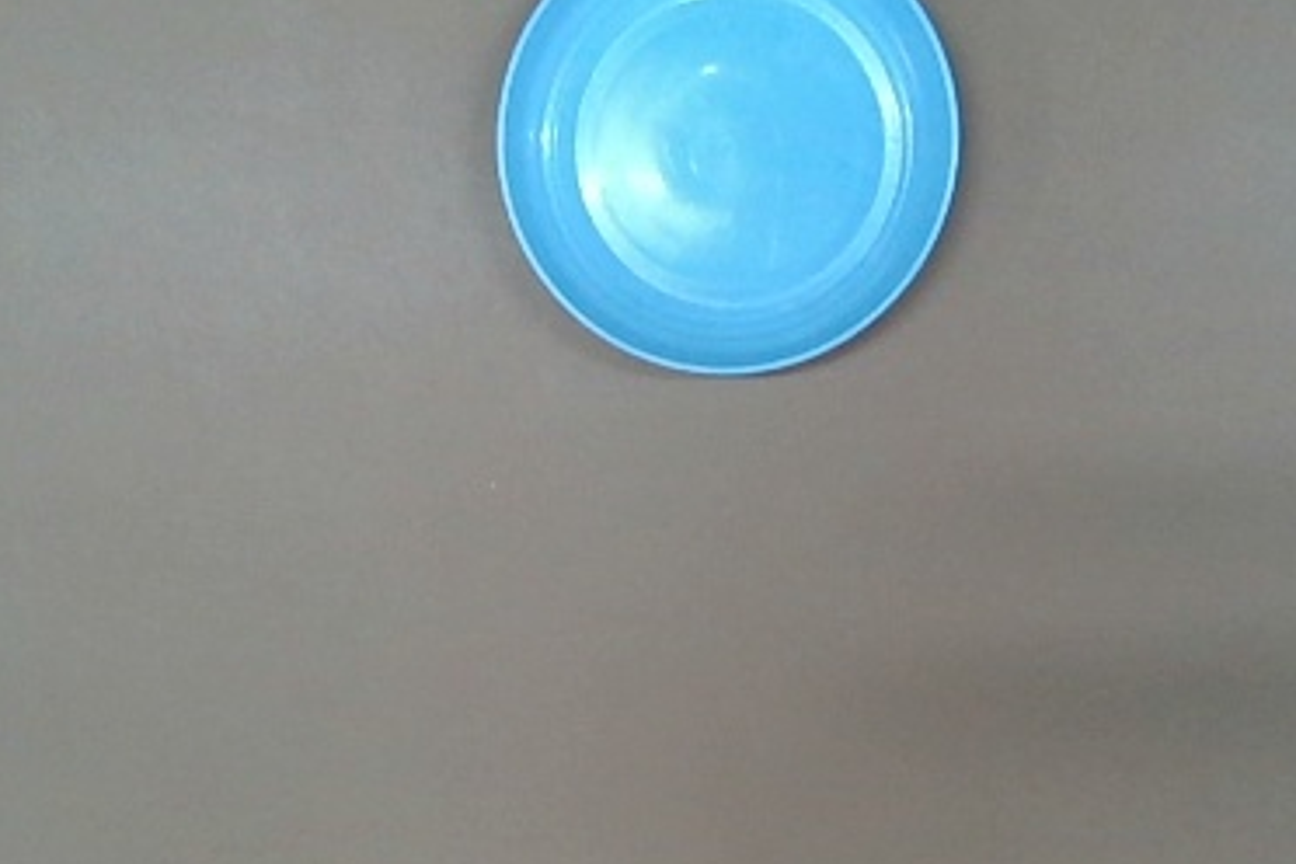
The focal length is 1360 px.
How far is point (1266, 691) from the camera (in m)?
0.632
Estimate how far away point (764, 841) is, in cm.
65.2
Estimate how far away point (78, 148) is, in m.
0.620
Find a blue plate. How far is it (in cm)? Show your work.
Pixel: (726, 144)
Edge pixels: (496, 139), (959, 139)
Span in pixels = 959 - 496 = 463 px
True span ≈ 20.2 cm
Distance from the camera = focal length × true span / span in pixels = 1360 × 20.2 / 463 = 59.3 cm
